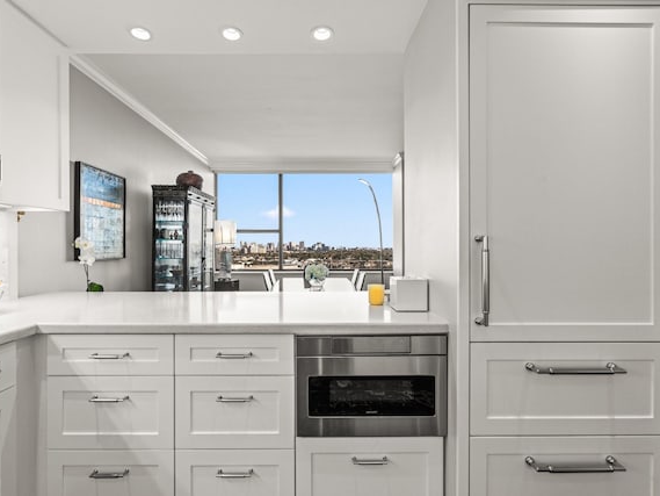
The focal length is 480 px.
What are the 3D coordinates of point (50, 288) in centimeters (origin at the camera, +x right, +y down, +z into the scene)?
(-184, 27, 307)

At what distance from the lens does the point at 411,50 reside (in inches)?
92.2

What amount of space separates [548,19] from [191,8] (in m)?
1.42

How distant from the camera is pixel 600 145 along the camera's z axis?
5.37 ft

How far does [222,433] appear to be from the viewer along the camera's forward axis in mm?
1718

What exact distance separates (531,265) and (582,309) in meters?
0.23

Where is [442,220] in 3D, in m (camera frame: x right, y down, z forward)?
(0.43, -0.11, 1.82)

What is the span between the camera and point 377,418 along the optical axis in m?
1.75

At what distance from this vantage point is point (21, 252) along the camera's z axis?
274 cm

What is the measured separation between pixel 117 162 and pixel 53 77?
2.04 m

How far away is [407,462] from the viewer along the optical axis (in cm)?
174

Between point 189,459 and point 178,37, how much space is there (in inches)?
74.3

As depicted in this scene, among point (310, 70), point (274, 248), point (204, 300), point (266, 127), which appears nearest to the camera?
point (204, 300)

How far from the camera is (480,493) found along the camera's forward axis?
1.64 m

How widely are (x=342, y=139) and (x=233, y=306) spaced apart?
4642 mm

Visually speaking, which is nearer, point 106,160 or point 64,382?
point 64,382

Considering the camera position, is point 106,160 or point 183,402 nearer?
point 183,402

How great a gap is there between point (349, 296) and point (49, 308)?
4.85ft

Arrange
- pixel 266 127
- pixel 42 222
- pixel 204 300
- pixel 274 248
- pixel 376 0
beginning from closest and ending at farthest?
pixel 376 0 < pixel 204 300 < pixel 42 222 < pixel 266 127 < pixel 274 248

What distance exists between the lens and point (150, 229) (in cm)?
515

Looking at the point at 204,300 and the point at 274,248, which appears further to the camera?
the point at 274,248

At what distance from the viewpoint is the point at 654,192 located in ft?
5.38

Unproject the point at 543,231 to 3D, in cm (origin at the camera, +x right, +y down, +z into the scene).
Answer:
(73, -6, 164)
